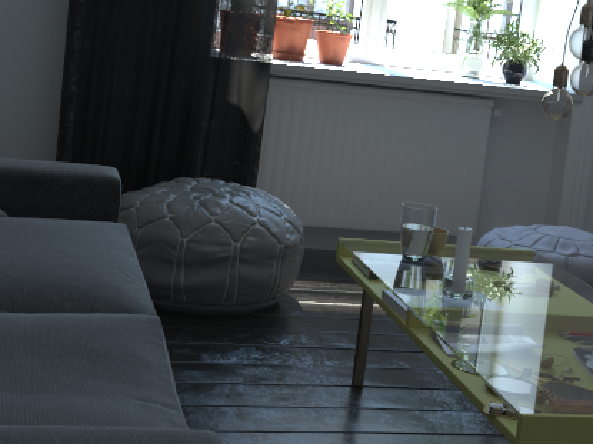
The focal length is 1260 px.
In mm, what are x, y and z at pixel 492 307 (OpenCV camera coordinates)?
(1255, 543, 8152)

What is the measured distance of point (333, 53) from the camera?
17.2 feet

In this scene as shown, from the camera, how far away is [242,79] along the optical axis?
16.0 feet

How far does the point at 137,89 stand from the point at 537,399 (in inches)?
185

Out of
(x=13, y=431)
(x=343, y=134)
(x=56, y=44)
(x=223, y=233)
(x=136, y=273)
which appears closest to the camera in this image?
(x=13, y=431)

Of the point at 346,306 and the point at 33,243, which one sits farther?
the point at 346,306

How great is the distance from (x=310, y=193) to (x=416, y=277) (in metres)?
3.48

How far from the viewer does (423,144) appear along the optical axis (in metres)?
5.24

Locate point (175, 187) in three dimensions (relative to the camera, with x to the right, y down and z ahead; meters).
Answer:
(-0.41, -0.12, 4.37)

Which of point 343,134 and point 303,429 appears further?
point 343,134

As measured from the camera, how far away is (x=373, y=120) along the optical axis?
17.0 ft

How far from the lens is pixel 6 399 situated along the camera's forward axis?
2.16 metres

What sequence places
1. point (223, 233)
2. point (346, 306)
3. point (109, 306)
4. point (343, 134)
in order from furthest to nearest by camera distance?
point (343, 134)
point (346, 306)
point (223, 233)
point (109, 306)

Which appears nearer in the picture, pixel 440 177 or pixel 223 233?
pixel 223 233

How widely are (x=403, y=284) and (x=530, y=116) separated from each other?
340 centimetres

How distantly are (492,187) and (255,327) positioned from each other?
172cm

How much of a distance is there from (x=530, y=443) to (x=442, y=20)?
357cm

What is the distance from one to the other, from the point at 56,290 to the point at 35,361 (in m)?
0.49

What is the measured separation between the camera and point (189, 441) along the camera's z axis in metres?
1.77

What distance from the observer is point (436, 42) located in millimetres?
5641

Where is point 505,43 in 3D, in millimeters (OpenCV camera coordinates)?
(901, -766, 5359)

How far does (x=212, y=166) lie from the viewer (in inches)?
194

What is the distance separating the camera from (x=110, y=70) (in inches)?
186
